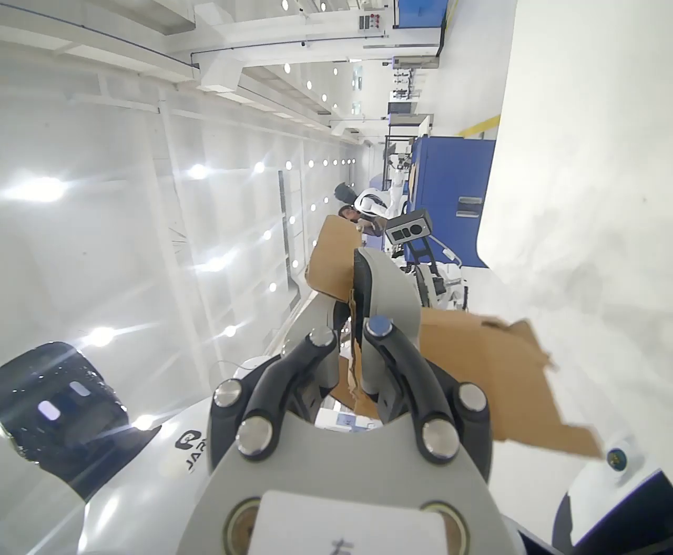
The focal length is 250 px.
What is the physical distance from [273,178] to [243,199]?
3.597ft

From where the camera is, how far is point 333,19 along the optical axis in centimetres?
357.3

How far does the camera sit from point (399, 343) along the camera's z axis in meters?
0.080

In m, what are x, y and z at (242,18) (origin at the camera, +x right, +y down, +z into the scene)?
(-1.566, -3.807, 3.596)

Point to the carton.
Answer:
(489, 368)

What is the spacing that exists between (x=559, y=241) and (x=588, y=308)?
110mm

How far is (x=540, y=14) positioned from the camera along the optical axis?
43.2 cm

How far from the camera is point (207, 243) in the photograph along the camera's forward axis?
4.003 meters

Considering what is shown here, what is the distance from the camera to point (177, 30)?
305.5 cm

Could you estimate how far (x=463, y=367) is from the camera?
0.445ft

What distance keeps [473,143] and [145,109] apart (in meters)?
3.899

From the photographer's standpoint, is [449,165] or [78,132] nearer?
[449,165]

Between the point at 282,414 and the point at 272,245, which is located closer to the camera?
the point at 282,414

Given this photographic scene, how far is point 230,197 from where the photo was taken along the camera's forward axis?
4.389 m

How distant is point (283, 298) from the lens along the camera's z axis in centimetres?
593.6

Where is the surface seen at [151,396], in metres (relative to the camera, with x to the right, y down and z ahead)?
(-2.577, 1.743, 3.201)

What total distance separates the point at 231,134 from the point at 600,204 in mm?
5130

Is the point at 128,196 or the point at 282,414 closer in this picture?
the point at 282,414
